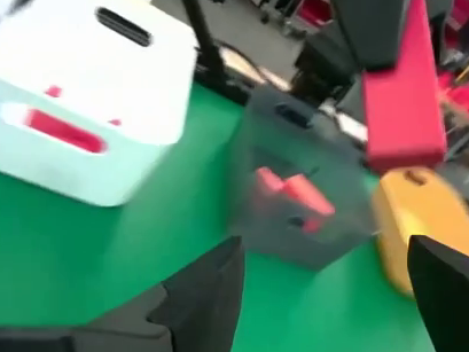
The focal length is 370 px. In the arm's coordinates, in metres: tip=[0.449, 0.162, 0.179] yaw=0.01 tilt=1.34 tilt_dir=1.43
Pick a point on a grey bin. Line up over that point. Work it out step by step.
Grey bin: at (294, 148)
Going straight down, the gripper lands: below the picture
Offset right in the picture ≈ 0.079 m
Offset up in the picture ≈ 0.335 m
Picture right, in the arm's axes = (cos(yaw), sin(yaw)) = (cos(0.01), sin(0.01)) = (1.000, 0.010)
Picture up, in the arm's axes = (-sin(yaw), cos(yaw)) = (-0.010, 1.000)
Move = offset right * picture right + offset up * picture up = 0.079 * (1.000, 0.010) + 0.335 * (-0.010, 1.000) = (0.076, 0.336) m
Target = tip + move = (0.449, 0.162) + (0.076, 0.336) = (0.525, 0.498) m
Distance to move = sqrt(0.076^2 + 0.336^2) = 0.344 m
Already lined up (within 0.02 m)? 0.344 >= 0.02, so no
